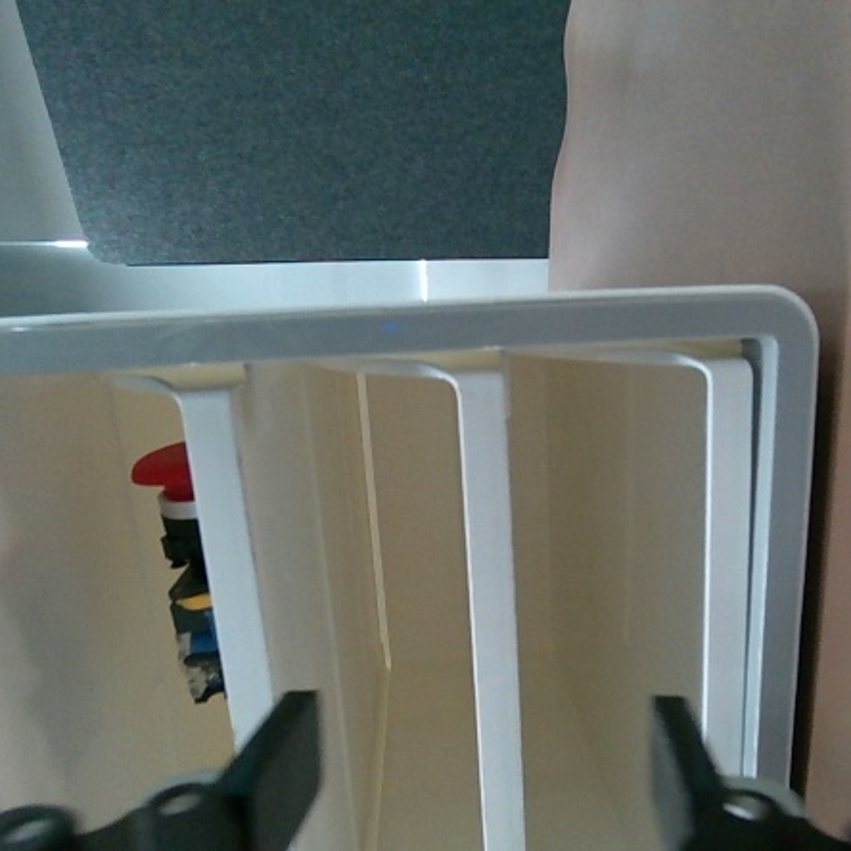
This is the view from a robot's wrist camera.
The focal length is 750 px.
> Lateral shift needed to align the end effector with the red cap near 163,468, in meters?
Left 0.094 meters.
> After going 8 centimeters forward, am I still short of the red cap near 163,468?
No.
